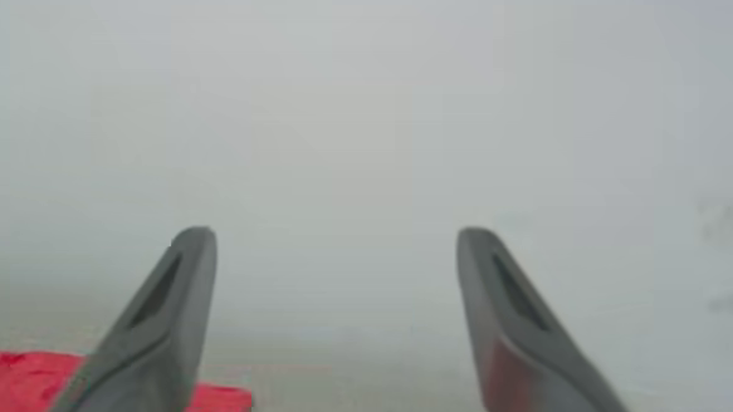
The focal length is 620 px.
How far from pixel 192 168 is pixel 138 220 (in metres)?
0.090

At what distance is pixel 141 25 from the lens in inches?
21.94

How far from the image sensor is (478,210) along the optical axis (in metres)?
0.577

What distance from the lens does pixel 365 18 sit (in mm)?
528

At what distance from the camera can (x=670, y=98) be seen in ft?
1.696

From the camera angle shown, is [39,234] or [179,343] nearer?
[179,343]

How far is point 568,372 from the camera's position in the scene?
0.078 metres

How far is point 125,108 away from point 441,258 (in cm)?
34.2

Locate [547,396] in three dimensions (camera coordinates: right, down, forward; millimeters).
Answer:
(22, 23, 76)

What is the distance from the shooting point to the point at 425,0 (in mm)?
516

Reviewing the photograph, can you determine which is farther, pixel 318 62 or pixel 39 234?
pixel 39 234

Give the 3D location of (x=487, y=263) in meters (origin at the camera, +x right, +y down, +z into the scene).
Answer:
(0.019, 0.009, 0.100)

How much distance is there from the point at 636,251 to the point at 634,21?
0.668ft

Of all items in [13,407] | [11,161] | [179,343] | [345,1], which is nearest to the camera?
[179,343]

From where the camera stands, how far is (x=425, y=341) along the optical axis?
0.640 metres

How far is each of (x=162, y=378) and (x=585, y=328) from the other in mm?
584

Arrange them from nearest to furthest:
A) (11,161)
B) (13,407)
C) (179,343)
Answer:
(179,343) → (13,407) → (11,161)

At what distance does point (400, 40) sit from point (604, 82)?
0.172 meters

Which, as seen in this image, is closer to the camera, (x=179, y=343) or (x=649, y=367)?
(x=179, y=343)

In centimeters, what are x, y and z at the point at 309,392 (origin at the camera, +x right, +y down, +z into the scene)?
(-3.9, 12.7, 41.6)

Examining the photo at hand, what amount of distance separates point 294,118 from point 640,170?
12.13 inches

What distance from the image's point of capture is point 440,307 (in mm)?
623

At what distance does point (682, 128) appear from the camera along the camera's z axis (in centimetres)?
52.5
